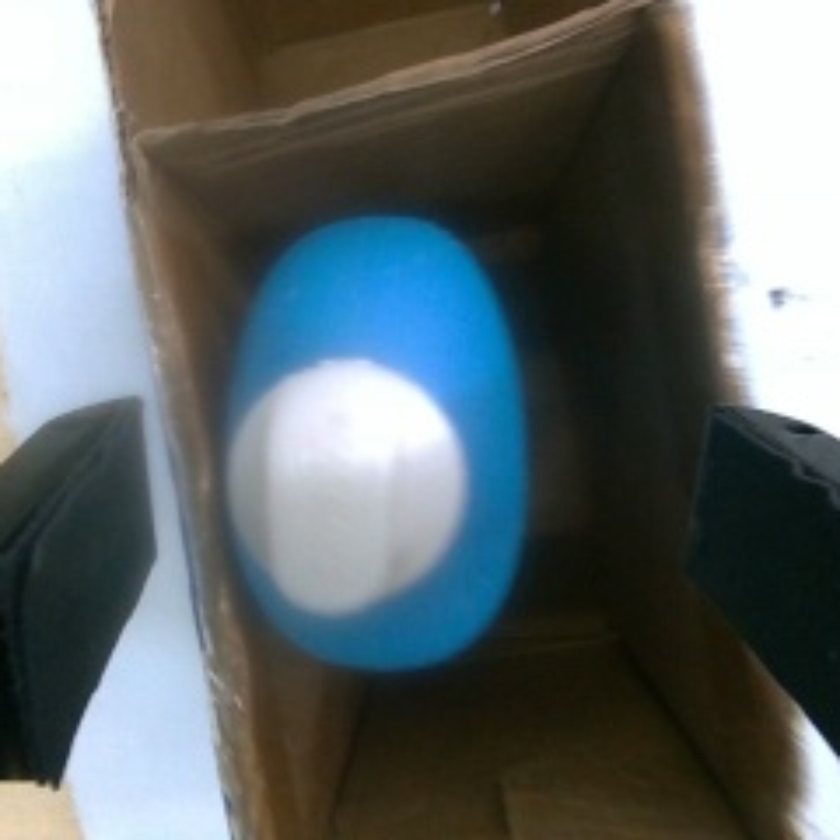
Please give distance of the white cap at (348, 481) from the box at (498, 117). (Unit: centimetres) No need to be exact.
Estimated: 10cm.

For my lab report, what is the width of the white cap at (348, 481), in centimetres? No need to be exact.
Roughly 3cm.

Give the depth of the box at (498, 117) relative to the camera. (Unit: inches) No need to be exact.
About 6in.

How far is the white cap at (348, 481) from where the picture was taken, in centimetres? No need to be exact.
Depth: 10cm.

